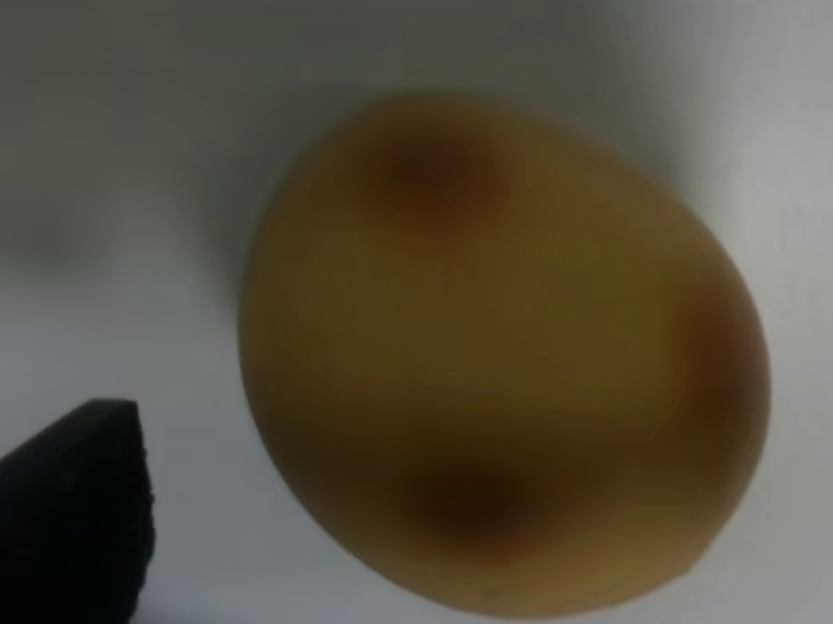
Question: Checking: how far is the potato at pixel (x=503, y=359) from my camera right now?
Answer: 0.119 m

Question: The potato at pixel (x=503, y=359) width?
Answer: 0.073 m

